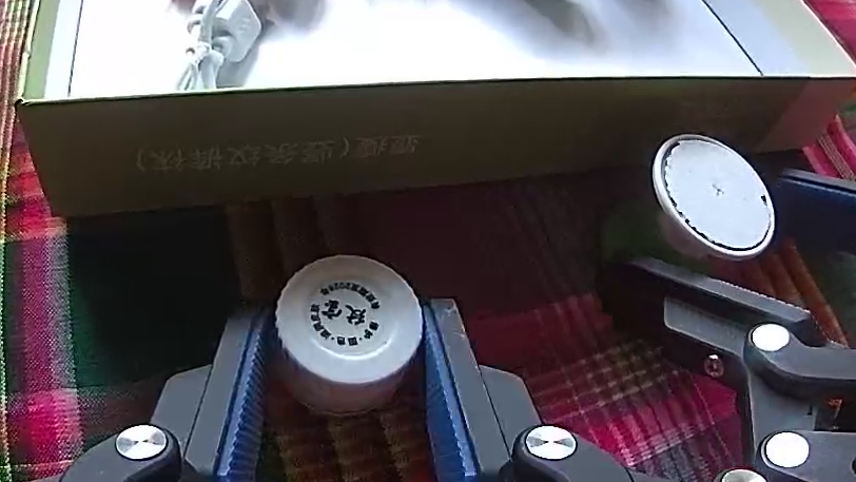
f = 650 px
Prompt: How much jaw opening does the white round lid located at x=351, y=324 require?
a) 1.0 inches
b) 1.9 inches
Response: a

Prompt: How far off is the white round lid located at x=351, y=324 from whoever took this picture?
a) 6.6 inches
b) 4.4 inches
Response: b

